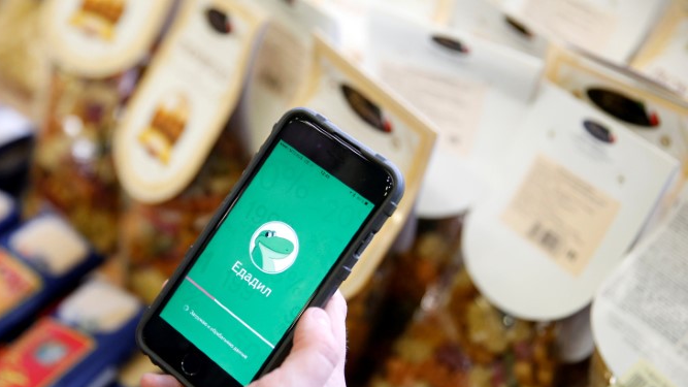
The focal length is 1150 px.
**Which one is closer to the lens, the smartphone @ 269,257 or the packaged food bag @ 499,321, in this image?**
The smartphone sits closer.

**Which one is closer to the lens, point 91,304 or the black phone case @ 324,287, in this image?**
The black phone case @ 324,287 sits closer.

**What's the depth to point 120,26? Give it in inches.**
I'd estimate 29.1 inches.

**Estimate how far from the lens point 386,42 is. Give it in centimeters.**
Roughly 66.5 centimeters from the viewpoint.

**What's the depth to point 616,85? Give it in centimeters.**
Estimated at 60.7 centimeters.

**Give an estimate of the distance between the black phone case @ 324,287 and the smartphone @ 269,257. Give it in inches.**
Looks like 1.2 inches.

